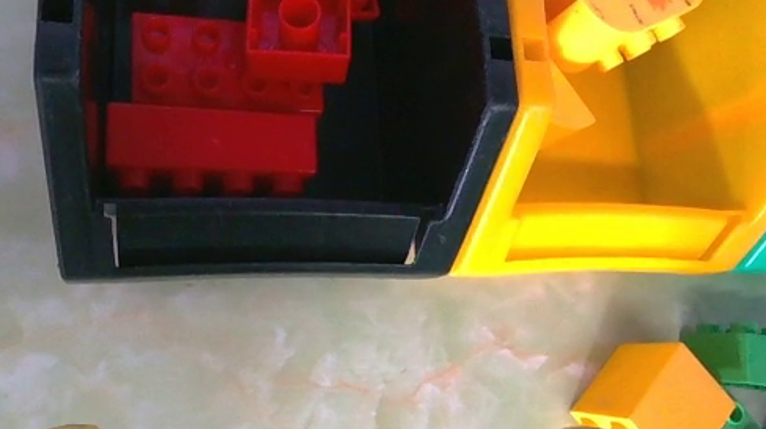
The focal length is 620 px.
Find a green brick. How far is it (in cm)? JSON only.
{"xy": [741, 355], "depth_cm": 23.4}
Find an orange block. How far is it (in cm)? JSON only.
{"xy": [655, 395], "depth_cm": 21.8}
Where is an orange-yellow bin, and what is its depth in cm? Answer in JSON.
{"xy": [703, 139], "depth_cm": 24.0}
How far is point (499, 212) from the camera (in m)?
0.19
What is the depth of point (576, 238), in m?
0.21
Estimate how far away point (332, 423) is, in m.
0.22
